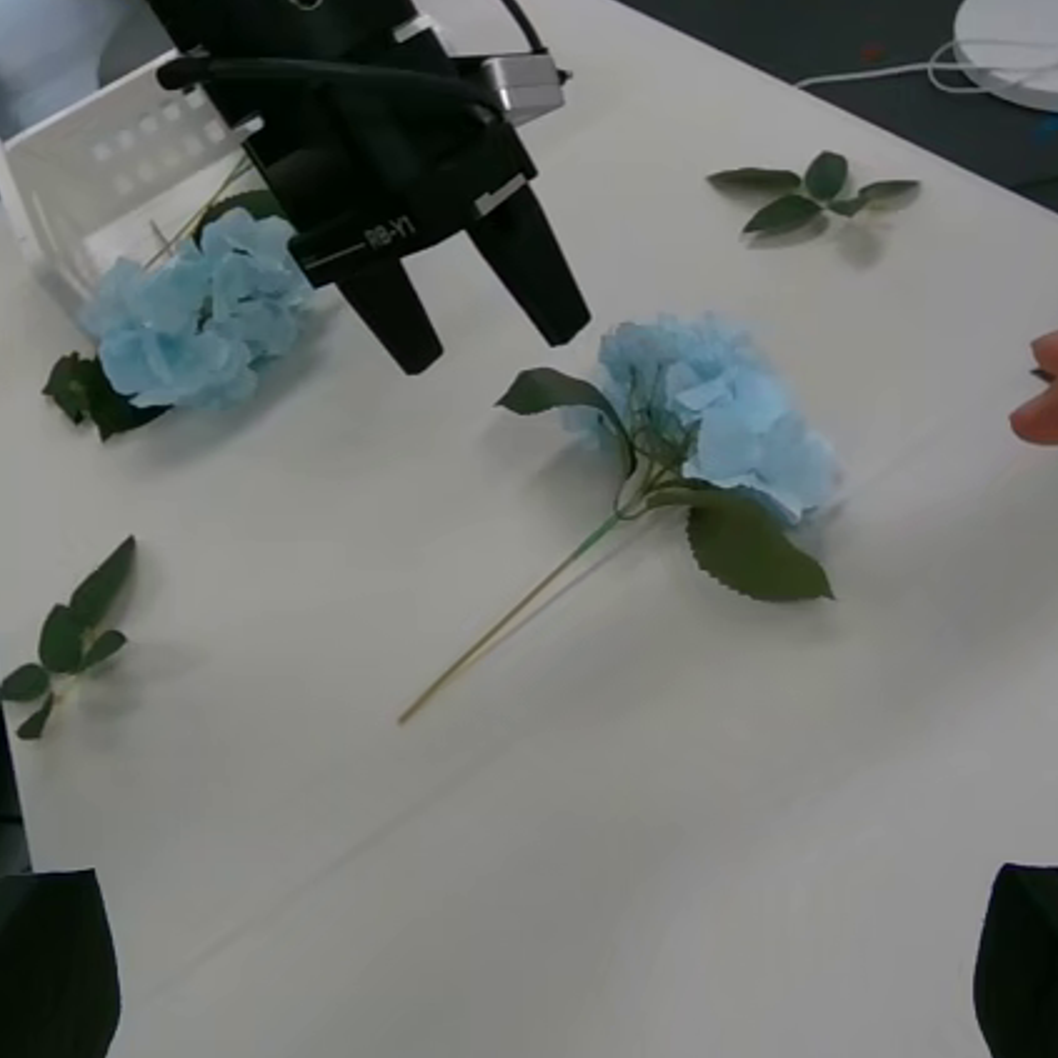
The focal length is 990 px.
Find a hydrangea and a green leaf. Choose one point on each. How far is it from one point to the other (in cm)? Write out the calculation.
Hydrangea: pixel (211, 323), depth ≈ 70.5 cm
Green leaf: pixel (791, 213), depth ≈ 68.9 cm
Difference across the image ≈ 41.9 cm
Depth difference = 70.5 - 68.9 = 1.6 cm
Straight-line distance = sqrt(difference across the image^2 + depth difference^2) = sqrt(41.9^2 + 1.6^2) = 41.9 cm
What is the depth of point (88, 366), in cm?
77.9
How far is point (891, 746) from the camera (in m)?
0.448
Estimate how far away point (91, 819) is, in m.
0.540
